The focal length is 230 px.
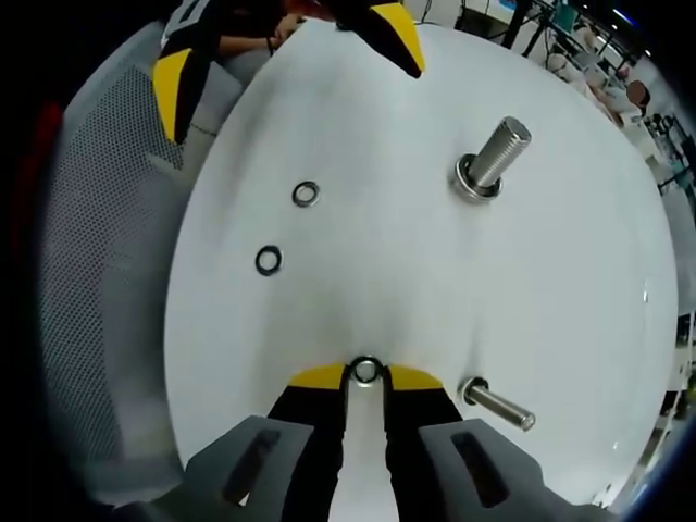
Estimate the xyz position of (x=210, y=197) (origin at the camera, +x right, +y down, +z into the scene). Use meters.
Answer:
(-0.113, -0.054, 0.149)

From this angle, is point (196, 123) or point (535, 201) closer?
point (535, 201)

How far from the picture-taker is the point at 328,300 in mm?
132

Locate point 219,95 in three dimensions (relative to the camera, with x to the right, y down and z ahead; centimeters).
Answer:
(-14.8, -18.6, 16.5)

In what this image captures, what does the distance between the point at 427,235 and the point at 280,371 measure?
0.407 ft

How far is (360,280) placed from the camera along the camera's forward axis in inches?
5.29

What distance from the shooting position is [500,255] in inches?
5.36

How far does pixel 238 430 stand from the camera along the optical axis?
51 mm

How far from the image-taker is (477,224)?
0.461 ft

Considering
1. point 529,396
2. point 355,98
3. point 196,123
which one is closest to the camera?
point 529,396

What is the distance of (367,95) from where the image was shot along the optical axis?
167mm

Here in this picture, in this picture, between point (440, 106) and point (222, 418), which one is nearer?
point (222, 418)

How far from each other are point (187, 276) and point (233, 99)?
7.76 inches

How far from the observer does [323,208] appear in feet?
0.472

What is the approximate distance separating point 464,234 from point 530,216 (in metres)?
0.069

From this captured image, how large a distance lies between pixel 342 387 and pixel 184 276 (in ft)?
0.455

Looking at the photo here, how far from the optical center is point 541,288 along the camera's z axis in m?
0.131
